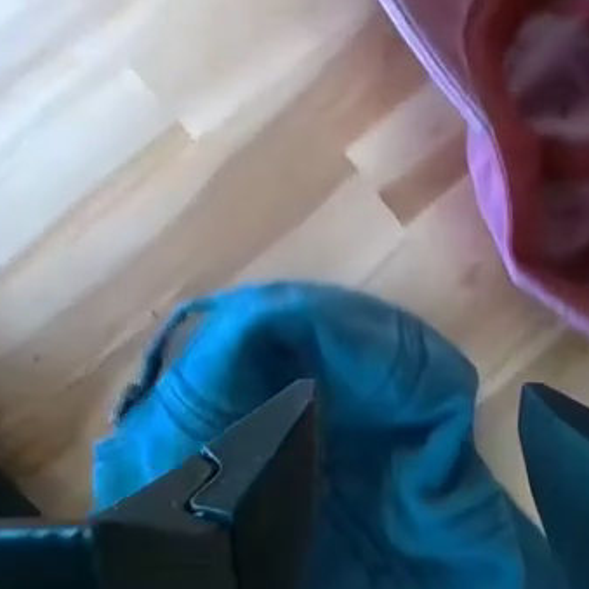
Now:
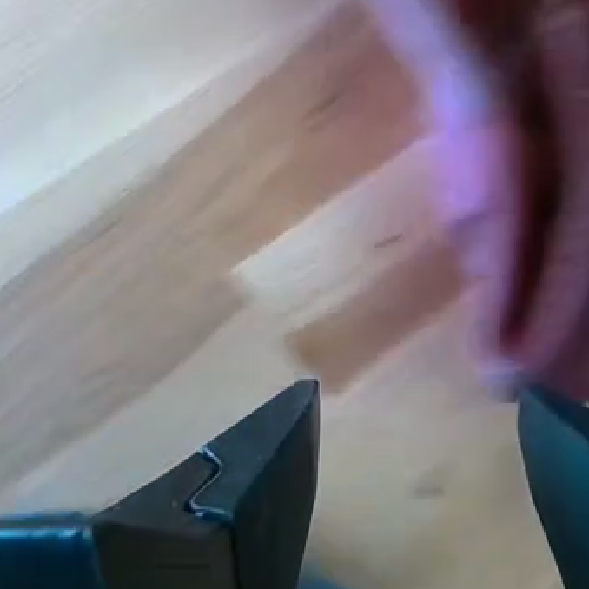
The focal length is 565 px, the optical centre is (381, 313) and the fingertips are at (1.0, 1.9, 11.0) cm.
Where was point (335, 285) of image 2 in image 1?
[403, 159]
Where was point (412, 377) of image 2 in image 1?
[453, 214]
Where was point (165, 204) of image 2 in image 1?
[303, 113]
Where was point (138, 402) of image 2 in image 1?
[297, 228]
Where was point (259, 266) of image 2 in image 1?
[359, 148]
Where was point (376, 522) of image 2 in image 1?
[436, 301]
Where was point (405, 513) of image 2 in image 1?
[455, 296]
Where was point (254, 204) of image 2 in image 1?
[354, 110]
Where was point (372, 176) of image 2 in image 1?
[423, 90]
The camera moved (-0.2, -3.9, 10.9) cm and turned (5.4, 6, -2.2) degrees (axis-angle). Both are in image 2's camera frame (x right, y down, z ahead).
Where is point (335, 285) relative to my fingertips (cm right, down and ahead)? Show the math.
Match in image 1: (403, 159)
Lens distortion: small
With the camera's turn undone = (403, 159) rotated by (-5.4, -6, 2.2) degrees = (349, 215)
Parallax in y = 215 − 285 = -70 px
Pixels from centre = 215 − 313 = -98 px
Depth = (focal length × move down − pixels from centre × move ahead) ÷ parallax = (565 × (-3.9) − (-98) × 10.9) ÷ (-70) = (-2203.5 − (-1068.2)) ÷ (-70) = -1135.3 ÷ (-70) = 16.2 cm
Right of the camera = (x − centre x) × depth ÷ focal length = (335 − 381) × 16.2 ÷ 565 = -1.3 cm
Down from the camera = (y − centre y) × depth ÷ focal length = (285 − 313) × 16.2 ÷ 565 = -0.8 cm
Offset = (right, down, depth) − fingertips = (-1.3, -0.8, 16.2) − (1.0, 1.9, 11.0) = (-2.3, -2.7, 5.2) cm
Would closing now pinch that exact spot? no
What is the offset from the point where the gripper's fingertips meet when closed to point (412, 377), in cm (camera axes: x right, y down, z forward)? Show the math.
Match in image 1: (453, 214)
Lens distortion: small
With the camera's turn undone = (453, 214) rotated by (-5.4, -6, 2.2) degrees = (396, 270)
Parallax in y = 270 − 377 = -107 px
Pixels from centre = 270 − 313 = -43 px
Depth = (focal length × move down − pixels from centre × move ahead) ÷ parallax = (565 × (-3.9) − (-43) × 10.9) ÷ (-107) = (-2203.5 − (-468.7)) ÷ (-107) = -1734.8 ÷ (-107) = 16.2 cm
Right of the camera = (x − centre x) × depth ÷ focal length = (412 − 381) × 16.2 ÷ 565 = 0.9 cm
Down from the camera = (y − centre y) × depth ÷ focal length = (377 − 313) × 16.2 ÷ 565 = 1.8 cm
Offset = (right, down, depth) − fingertips = (0.9, 1.8, 16.2) − (1.0, 1.9, 11.0) = (-0.1, -0.1, 5.2) cm
Would closing now pinch that exact spot? no
